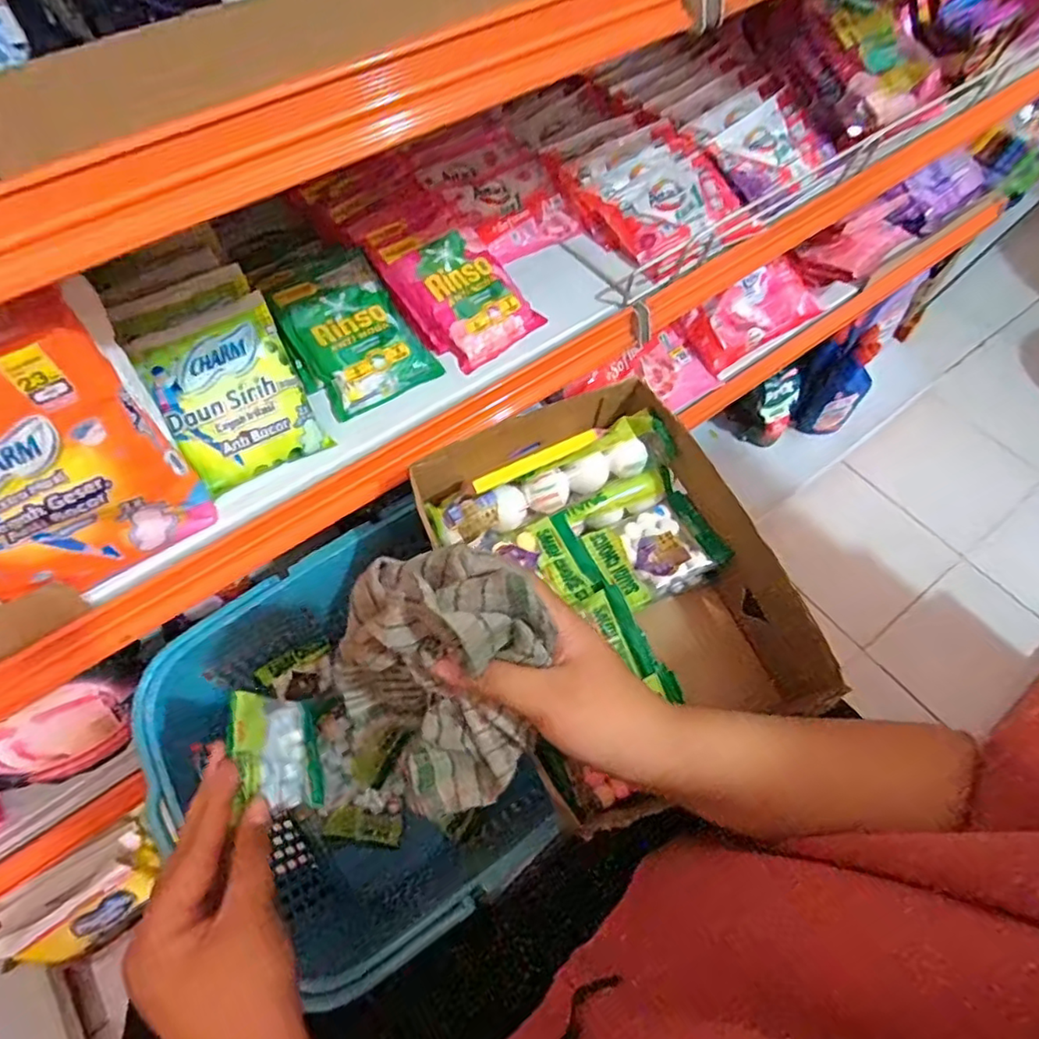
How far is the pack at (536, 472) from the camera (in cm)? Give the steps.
Endpoints: (432, 536), (664, 426)
Actual span ≈ 20.2 cm
Apparent span = sqrt((664 - 432)^2 + (536 - 426)^2) = 257 px
Focal length ≈ 610 px
Depth = focal length * actual span / apparent span = 610 * 20.2 / 257 = 47.9 cm
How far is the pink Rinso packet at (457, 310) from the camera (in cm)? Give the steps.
Endpoints: (369, 249), (469, 373)
Actual span ≈ 13.9 cm
Apparent span = sqrt((469 - 369)^2 + (373 - 249)^2) = 159 px
Depth = focal length * actual span / apparent span = 610 * 13.9 / 159 = 53.3 cm
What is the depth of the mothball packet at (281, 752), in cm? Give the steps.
Endpoints: (276, 698), (276, 814)
Actual span ≈ 7.3 cm
Apparent span = 814 - 698 = 116 px
Depth = focal length * actual span / apparent span = 610 * 7.3 / 116 = 38.4 cm
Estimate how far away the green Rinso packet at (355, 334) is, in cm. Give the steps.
Endpoints: (298, 257), (396, 397)
Actual span ≈ 14.6 cm
Apparent span = sqrt((396 - 298)^2 + (397 - 257)^2) = 171 px
Depth = focal length * actual span / apparent span = 610 * 14.6 / 171 = 52.1 cm
